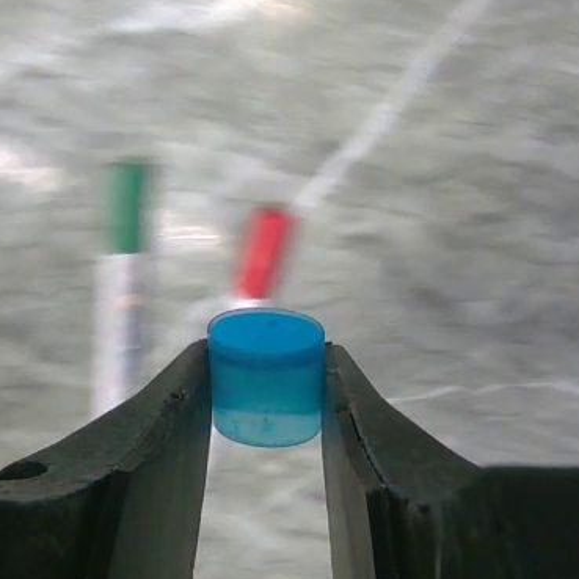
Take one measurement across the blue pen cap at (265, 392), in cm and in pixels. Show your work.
Real span: about 3.1 cm
Endpoints: (265, 309), (265, 446)
Apparent span = 446 - 309 = 137 px
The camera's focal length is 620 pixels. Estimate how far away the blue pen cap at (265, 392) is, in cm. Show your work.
Distance from the camera = focal length * real span / apparent span = 620 * 3.1 / 137 = 14.0 cm
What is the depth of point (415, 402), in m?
0.224
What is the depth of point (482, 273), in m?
0.206
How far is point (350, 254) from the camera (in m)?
0.212
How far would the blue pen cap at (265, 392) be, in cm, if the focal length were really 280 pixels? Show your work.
Distance from the camera = focal length * real span / apparent span = 280 * 3.1 / 137 = 6.3 cm
